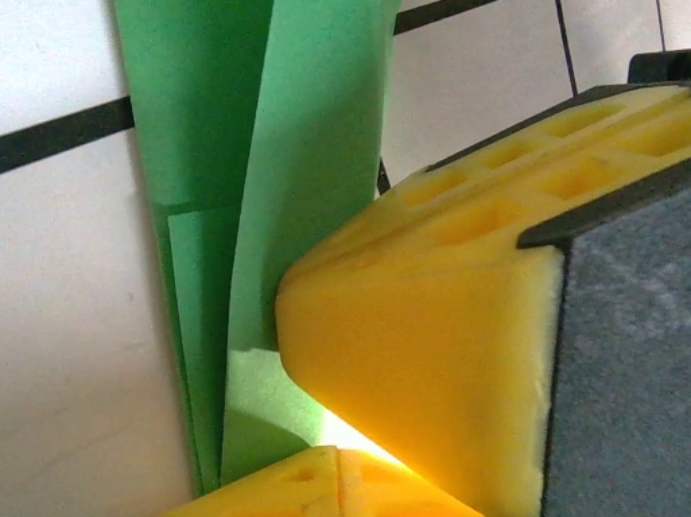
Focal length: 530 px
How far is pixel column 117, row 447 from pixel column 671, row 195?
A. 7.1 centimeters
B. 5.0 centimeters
A.
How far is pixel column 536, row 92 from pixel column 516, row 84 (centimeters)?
1.2 centimeters.
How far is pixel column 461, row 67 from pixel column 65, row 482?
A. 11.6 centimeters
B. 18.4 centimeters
A.
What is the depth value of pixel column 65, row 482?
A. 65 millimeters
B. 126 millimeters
A.
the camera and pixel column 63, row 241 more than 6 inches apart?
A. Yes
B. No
B.
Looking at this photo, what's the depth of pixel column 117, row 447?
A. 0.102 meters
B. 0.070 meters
B.
